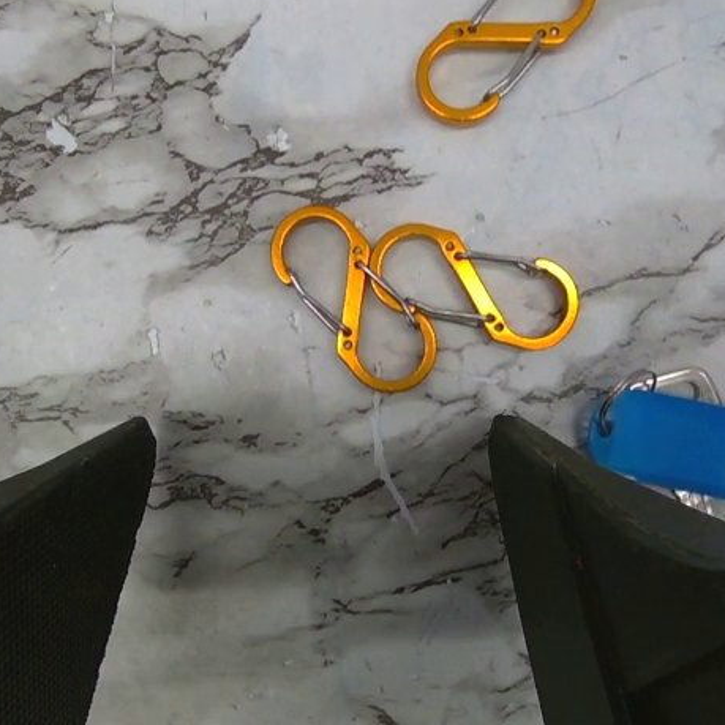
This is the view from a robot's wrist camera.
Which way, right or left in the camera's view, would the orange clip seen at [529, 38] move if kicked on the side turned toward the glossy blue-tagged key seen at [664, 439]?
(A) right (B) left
B
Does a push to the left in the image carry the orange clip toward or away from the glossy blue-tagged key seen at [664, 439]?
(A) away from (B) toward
A
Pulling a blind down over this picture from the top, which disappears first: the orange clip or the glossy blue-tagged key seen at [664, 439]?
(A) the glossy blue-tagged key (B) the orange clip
B
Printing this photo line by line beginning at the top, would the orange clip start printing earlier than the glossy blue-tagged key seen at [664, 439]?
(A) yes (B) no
A
